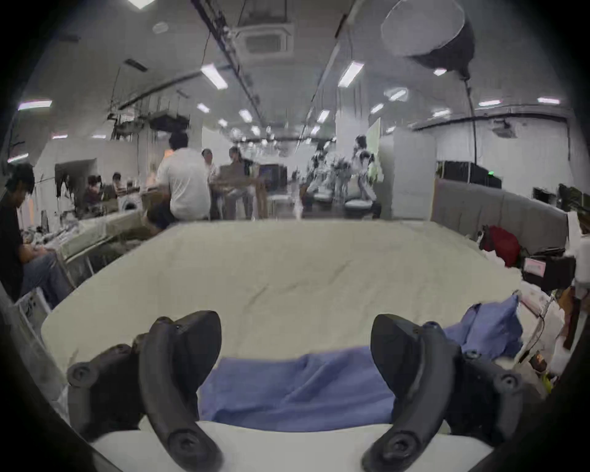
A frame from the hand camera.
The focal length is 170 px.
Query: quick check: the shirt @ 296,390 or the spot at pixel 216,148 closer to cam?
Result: shirt @ 296,390
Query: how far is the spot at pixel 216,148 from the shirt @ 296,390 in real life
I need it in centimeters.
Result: 809.1
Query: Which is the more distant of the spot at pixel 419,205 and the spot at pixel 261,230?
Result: spot at pixel 419,205
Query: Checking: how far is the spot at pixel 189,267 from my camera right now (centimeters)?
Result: 53.6
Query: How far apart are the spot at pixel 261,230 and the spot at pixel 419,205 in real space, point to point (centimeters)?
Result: 332.5
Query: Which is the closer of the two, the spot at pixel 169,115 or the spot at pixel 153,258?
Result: spot at pixel 153,258
